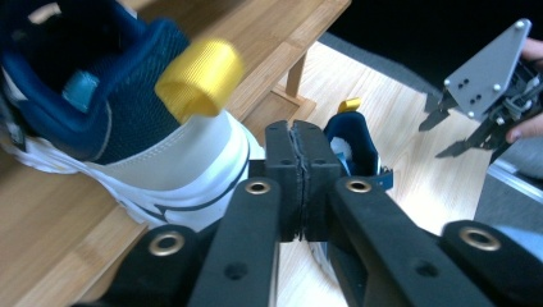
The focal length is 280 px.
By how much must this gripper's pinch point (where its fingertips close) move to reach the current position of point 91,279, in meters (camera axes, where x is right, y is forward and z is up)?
(-0.102, 0.042, -0.073)

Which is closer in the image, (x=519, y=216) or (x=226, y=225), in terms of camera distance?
(x=226, y=225)

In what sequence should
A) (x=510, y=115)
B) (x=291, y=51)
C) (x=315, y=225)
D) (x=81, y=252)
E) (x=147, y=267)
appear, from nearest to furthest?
(x=147, y=267), (x=315, y=225), (x=81, y=252), (x=291, y=51), (x=510, y=115)

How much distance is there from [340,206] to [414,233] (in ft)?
0.07

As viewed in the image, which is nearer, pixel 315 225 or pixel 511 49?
pixel 315 225

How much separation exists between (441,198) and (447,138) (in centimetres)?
11.5

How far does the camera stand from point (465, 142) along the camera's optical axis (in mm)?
359

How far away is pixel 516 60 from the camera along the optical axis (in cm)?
26.8

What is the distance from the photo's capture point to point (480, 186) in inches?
16.48

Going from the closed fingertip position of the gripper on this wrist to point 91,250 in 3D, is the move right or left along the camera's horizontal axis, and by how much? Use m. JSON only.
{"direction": "left", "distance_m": 0.107}

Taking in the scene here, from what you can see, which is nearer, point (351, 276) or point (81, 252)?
point (351, 276)

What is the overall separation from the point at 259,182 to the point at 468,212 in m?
0.43

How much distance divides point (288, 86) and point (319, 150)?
369 mm

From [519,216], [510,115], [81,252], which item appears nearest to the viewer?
[81,252]

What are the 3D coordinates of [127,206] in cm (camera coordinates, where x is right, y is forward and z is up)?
(-8.6, 16.6, -3.2)

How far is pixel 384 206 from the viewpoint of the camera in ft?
0.23

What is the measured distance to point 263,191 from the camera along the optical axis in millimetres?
78

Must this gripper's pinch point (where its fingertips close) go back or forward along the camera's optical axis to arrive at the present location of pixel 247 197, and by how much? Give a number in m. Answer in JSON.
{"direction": "back", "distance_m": 0.033}

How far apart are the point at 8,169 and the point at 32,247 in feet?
0.20

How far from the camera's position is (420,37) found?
1096 mm

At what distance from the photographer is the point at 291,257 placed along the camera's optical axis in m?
0.35

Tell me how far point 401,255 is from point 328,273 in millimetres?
307

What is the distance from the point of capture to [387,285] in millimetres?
52

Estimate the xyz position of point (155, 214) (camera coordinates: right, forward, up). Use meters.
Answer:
(-0.068, 0.163, -0.036)

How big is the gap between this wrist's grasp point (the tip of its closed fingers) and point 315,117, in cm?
36.3

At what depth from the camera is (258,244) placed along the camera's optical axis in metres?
0.06

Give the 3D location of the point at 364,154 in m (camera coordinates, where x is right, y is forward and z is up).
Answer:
(0.116, 0.347, 0.000)
